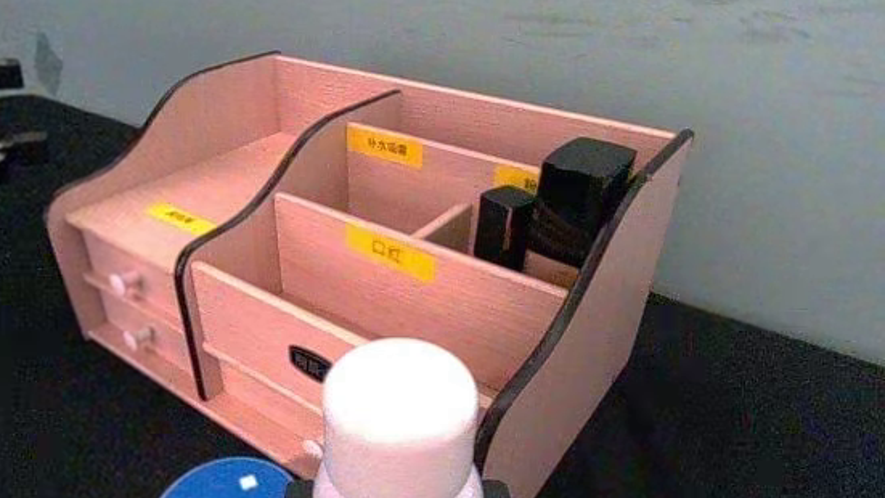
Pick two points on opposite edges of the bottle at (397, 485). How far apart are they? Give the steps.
True size ≈ 3.7 cm
Edges: (315, 485), (481, 485)
Size in the image = 481 - 315 = 166 px
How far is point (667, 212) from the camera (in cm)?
31.0
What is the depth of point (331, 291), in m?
0.326
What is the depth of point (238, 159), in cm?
41.8
